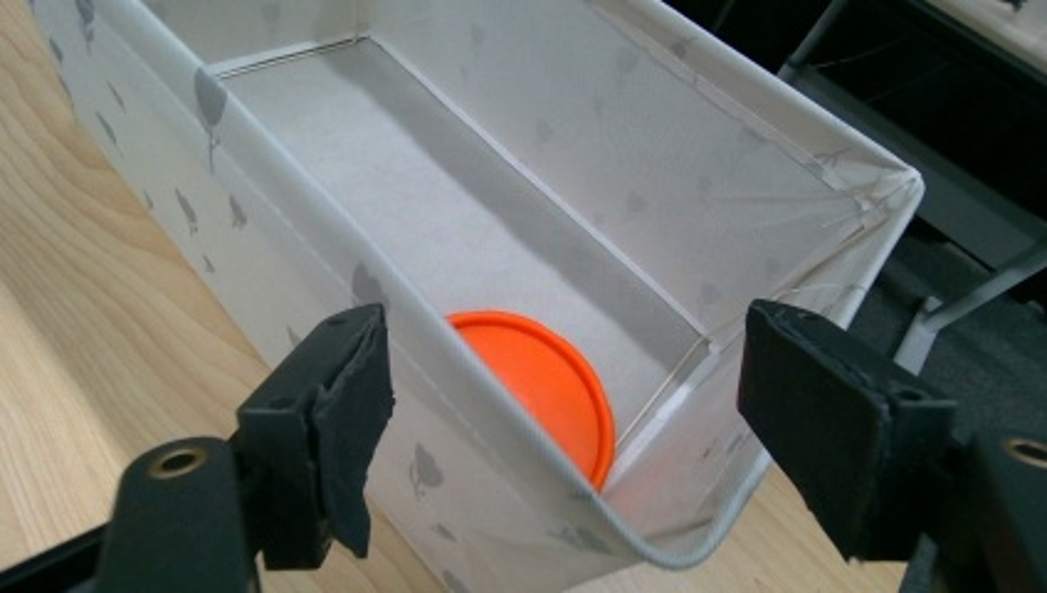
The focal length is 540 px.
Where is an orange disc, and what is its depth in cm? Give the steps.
Location: (544, 381)
Edges: (491, 311), (614, 450)
Size in pixels = √((614 - 491)² + (450 - 311)²) = 186 px
Physical size ≈ 12.7 cm
Distance from the camera = focal length × physical size / size in pixels = 540 × 12.7 / 186 = 36.9 cm
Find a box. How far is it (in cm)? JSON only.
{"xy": [519, 159], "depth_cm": 49.1}
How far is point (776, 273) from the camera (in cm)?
37.3
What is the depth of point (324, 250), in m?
0.183
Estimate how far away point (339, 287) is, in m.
0.189
